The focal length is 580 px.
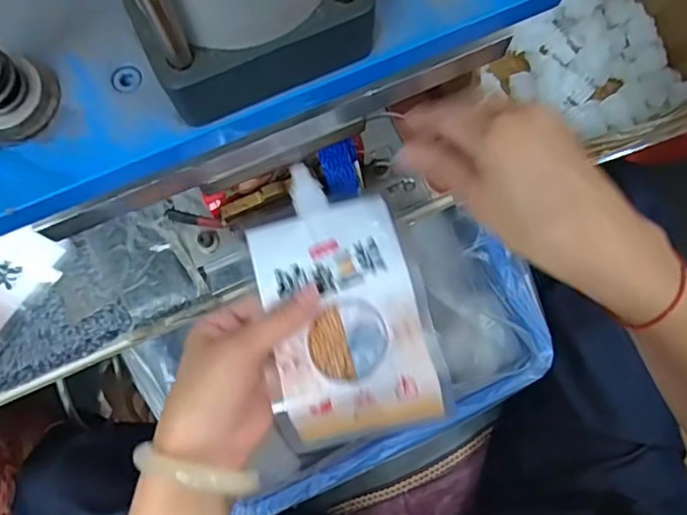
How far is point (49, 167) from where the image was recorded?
0.205 m

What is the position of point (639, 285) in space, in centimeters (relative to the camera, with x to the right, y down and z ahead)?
(14.4, 1.3, 28.3)

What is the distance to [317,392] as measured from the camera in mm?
357

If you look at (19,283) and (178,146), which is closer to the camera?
(178,146)

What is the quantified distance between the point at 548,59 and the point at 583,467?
363 mm

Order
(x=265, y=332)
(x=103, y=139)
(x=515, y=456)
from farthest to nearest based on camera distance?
(x=515, y=456), (x=265, y=332), (x=103, y=139)

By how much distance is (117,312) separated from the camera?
1.414 feet

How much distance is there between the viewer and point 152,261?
1.430 feet

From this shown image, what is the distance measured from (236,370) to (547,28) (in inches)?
13.42

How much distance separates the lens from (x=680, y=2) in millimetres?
430

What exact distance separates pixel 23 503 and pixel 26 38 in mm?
508

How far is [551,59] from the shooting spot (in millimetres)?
442

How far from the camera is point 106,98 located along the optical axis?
0.212 m

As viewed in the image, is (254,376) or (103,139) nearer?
(103,139)

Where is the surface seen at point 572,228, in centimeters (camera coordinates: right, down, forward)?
(11.1, -1.4, 28.2)

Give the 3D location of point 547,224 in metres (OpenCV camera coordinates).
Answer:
(0.100, -0.016, 0.286)

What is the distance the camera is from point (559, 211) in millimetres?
283

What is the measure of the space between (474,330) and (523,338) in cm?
5.7

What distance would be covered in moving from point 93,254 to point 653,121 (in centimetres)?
41.5

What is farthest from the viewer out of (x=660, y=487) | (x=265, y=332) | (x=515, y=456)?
(x=515, y=456)

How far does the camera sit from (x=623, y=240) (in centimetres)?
28.4

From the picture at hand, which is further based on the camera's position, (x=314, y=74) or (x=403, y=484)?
(x=403, y=484)

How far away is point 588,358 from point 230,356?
0.373 m
